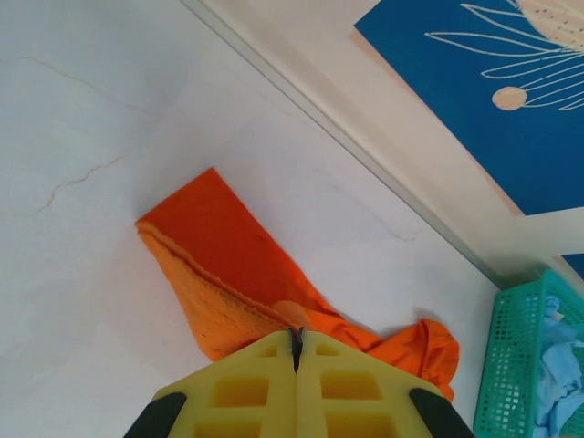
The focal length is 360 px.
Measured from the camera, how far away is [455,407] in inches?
23.60

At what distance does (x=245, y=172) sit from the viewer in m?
0.459

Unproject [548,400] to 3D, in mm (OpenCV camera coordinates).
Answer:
(424, 300, 588)

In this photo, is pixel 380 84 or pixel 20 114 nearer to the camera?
pixel 20 114

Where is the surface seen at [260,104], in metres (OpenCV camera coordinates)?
(-0.044, -0.156, 0.490)

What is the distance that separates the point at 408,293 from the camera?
584mm

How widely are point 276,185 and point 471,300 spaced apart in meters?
0.452

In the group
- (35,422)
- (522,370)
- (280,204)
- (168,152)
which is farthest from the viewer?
(522,370)

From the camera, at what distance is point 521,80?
15.92 inches

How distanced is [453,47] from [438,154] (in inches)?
6.99

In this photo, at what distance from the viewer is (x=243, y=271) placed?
43.1 cm

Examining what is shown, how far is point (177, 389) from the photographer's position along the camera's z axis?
65mm

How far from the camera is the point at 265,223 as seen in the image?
46.2 centimetres

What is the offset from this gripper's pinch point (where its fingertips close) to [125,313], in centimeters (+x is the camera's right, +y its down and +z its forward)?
(-16.9, 6.0, 26.3)

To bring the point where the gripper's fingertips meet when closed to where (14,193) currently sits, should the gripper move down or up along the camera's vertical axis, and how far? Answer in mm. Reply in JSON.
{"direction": "up", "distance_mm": 57}

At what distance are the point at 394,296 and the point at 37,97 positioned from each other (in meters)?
0.525

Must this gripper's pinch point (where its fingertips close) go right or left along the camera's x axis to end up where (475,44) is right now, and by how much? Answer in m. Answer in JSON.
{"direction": "right", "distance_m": 0.201}

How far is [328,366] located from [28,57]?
430 millimetres

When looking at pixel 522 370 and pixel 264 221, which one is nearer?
pixel 264 221

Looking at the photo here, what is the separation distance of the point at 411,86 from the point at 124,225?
0.387 metres

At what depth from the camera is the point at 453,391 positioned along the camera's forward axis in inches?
23.40

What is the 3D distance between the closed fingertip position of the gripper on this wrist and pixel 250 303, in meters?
0.336

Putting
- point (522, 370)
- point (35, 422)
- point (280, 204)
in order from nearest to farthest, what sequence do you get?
point (35, 422), point (280, 204), point (522, 370)

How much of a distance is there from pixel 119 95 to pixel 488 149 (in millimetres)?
481

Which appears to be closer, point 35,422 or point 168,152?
point 35,422

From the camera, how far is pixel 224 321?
38.3 centimetres

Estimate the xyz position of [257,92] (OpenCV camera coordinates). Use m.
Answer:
(-0.048, -0.173, 0.492)
